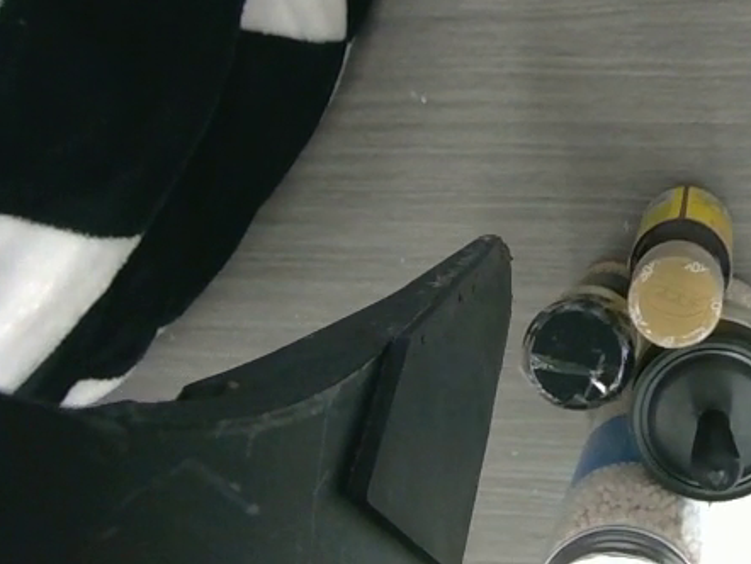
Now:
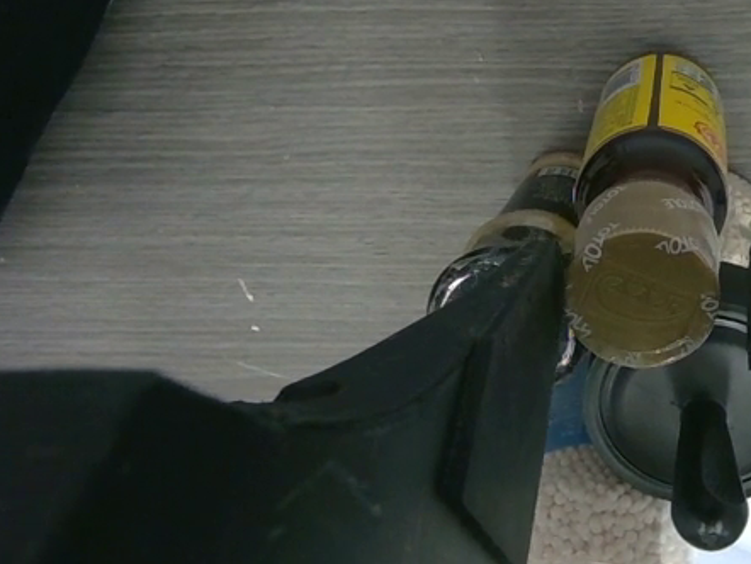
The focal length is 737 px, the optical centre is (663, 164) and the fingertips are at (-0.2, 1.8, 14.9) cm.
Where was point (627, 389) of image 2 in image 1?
[660, 404]
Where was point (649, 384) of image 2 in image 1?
[675, 399]
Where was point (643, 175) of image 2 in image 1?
[675, 240]
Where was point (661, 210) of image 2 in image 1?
[684, 252]
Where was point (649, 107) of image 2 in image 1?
[680, 208]
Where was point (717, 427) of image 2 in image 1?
[723, 428]
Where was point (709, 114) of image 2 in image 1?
[722, 222]
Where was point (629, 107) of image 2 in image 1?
[665, 211]
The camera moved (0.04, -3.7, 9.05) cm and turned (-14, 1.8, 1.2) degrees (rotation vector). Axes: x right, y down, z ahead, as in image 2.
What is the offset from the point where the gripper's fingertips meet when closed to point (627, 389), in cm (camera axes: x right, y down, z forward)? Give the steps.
Same point in image 1: (660, 404)
Lens distortion: small
Without the rotation = (660, 404) rotated by (14, -1.8, -1.2) degrees = (640, 216)
Shift in y = 216 - 389 = -173 px
Pixels from centre = 216 - 164 = 52 px
Depth = (focal length * move down - pixels from centre * move ahead) / shift = (737 * (-3.7) - 52 * 9.05) / (-173) = (-2726.9 - 470.6) / (-173) = -3197.5 / (-173) = 18.5 cm
Right of the camera = (x - centre x) * depth / focal length = (627 - 663) * 18.5 / 737 = -0.9 cm
Down from the camera = (y - centre y) * depth / focal length = (389 - 164) * 18.5 / 737 = 5.6 cm
From the fingertips = (right, down, depth) - fingertips = (-0.9, 5.6, 18.5) - (-0.2, 1.8, 14.9) = (-0.7, 3.8, 3.6) cm
Between the fingers? no
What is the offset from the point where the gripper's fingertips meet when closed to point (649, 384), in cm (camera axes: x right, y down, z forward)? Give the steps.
Same point in image 1: (675, 399)
Lens distortion: small
Without the rotation = (675, 399) rotated by (14, -1.8, -1.2) degrees = (655, 211)
Shift in y = 211 - 384 = -173 px
Pixels from centre = 211 - 164 = 47 px
Depth = (focal length * move down - pixels from centre * move ahead) / shift = (737 * (-3.7) - 47 * 9.05) / (-173) = (-2726.9 - 425.35) / (-173) = -3152.25 / (-173) = 18.2 cm
Right of the camera = (x - centre x) * depth / focal length = (649 - 663) * 18.2 / 737 = -0.3 cm
Down from the camera = (y - centre y) * depth / focal length = (384 - 164) * 18.2 / 737 = 5.4 cm
From the fingertips = (right, down, depth) - fingertips = (-0.3, 5.4, 18.2) - (-0.2, 1.8, 14.9) = (-0.1, 3.6, 3.3) cm
Between the fingers? no
